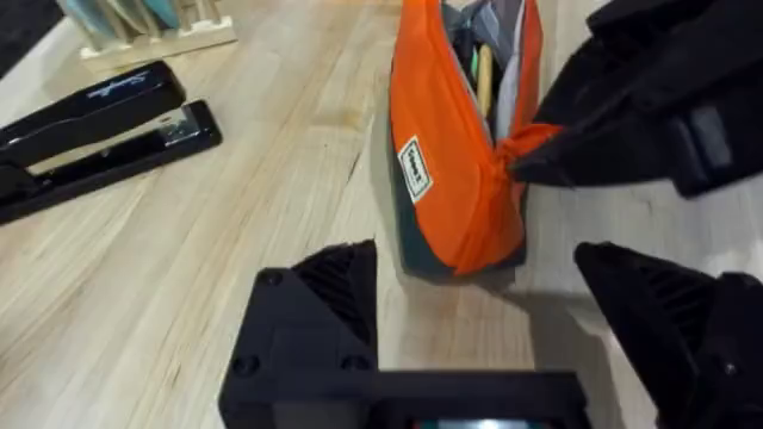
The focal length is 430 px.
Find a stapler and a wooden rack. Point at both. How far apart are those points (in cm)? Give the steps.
Stapler: at (121, 126), depth ≈ 28.6 cm
Wooden rack: at (110, 53), depth ≈ 36.4 cm
Difference across the image ≈ 9.7 cm
Depth difference = 36.4 − 28.6 = 7.8 cm
Distance = √(difference across the image² + depth difference²) = √(9.7² + 7.8²) = 12.4 cm
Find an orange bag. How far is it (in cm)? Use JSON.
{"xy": [459, 197], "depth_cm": 22.6}
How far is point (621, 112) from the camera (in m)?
0.14
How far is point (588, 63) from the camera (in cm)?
17.4
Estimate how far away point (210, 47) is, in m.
0.39
